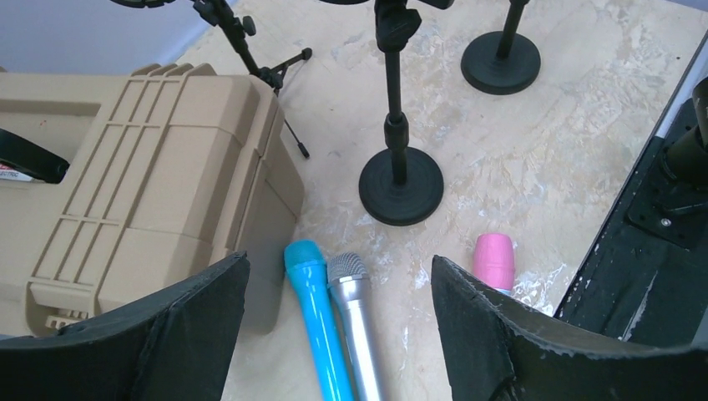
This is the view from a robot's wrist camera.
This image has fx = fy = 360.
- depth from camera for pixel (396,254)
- 441 mm
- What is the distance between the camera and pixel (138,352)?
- 72 mm
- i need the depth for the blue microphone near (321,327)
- 385 mm
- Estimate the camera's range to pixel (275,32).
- 621 mm
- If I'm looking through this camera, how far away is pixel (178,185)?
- 264 mm
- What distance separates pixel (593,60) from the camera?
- 509 mm
